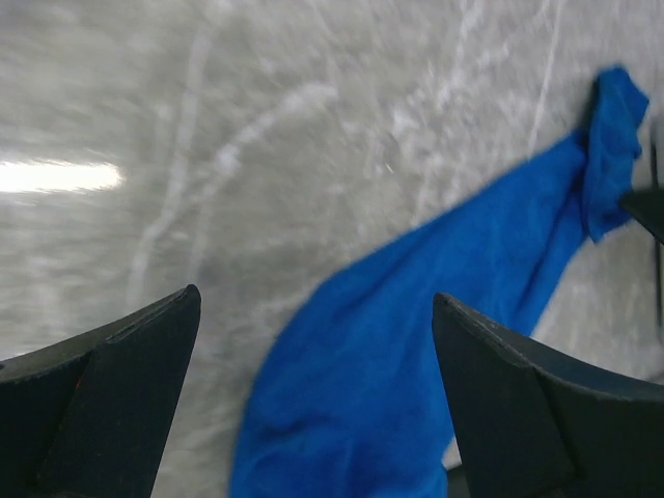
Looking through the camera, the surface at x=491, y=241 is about 34 cm away.
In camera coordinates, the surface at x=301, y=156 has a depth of 27 cm.
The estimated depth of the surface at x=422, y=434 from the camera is 31 cm.
